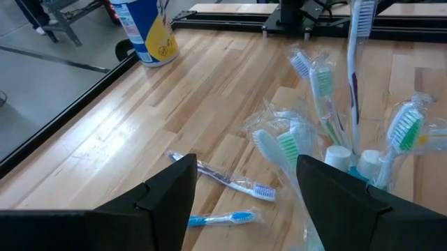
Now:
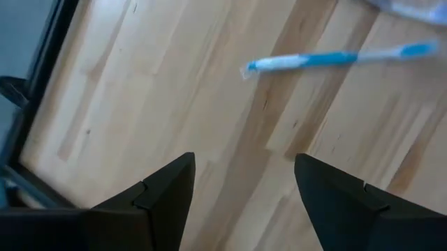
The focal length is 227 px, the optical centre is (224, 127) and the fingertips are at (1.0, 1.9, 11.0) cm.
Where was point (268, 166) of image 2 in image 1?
out of view
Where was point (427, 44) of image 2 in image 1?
[252, 213]
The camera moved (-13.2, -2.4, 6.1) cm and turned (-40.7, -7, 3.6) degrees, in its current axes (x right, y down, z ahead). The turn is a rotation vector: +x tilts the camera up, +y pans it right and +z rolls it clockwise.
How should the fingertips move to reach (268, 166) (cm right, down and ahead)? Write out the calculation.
In image 1: out of view, so can't triangulate
Estimated depth ≈ 27.0 cm
Right of the camera ≈ 5.2 cm
Down from the camera ≈ 4.8 cm
From the fingertips = (right, down, depth) − fingertips = (5.2, 4.8, 27.0) − (1.0, 1.9, 11.0) = (4.2, 2.9, 16.0) cm
Between the fingers? no
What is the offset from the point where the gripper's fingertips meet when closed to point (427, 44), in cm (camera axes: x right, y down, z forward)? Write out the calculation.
In image 1: (252, 213)
Lens distortion: small
Corrected for the turn = (252, 213) rotated by (40.7, 7, -3.6) degrees = (282, 42)
Disparity in x = 282 − 427 = -145 px
Pixels from centre = 282 − 224 = 58 px
Depth = (focal length × move right − pixels from centre × move ahead) / disparity = (227 × (-13.2) − 58 × 6.1) / (-145) = (-2996.4 − 353.8) / (-145) = -3350.2 / (-145) = 23.1 cm
Right of the camera ≈ 20.9 cm
Down from the camera ≈ -8.5 cm
From the fingertips = (right, down, depth) − fingertips = (20.9, -8.5, 23.1) − (1.0, 1.9, 11.0) = (19.9, -10.4, 12.1) cm
Between the fingers? no
